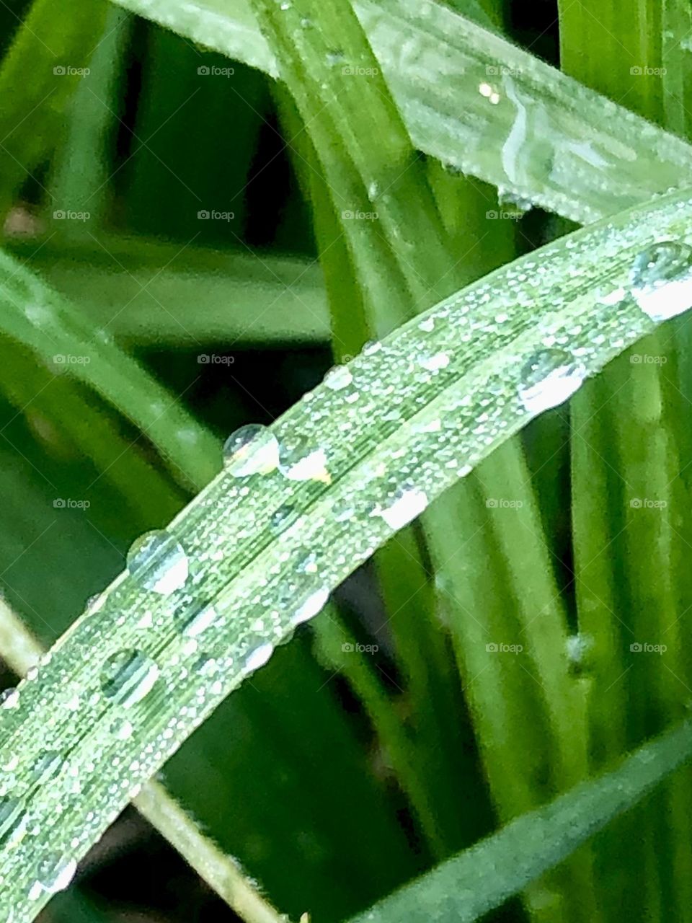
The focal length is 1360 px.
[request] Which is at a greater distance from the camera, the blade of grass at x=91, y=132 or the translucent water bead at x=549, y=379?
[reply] The blade of grass is further.
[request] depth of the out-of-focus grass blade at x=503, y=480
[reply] Depth: 6.7 centimetres.
